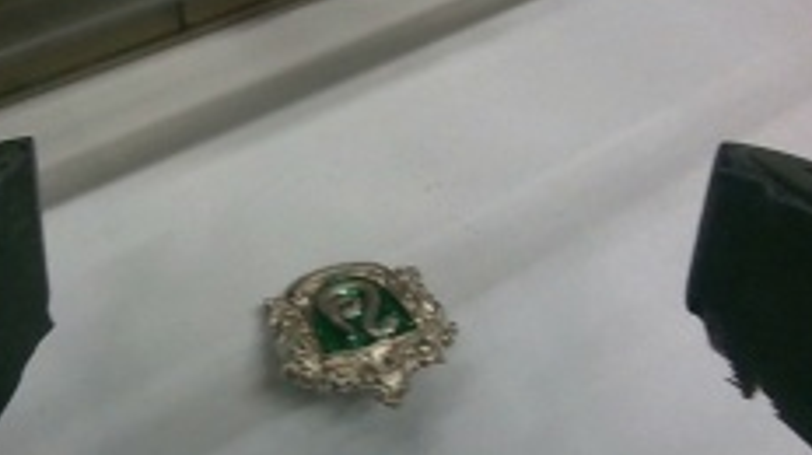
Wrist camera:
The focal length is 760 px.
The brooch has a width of 3.6 cm.
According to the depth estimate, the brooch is 14.7 cm from the camera.
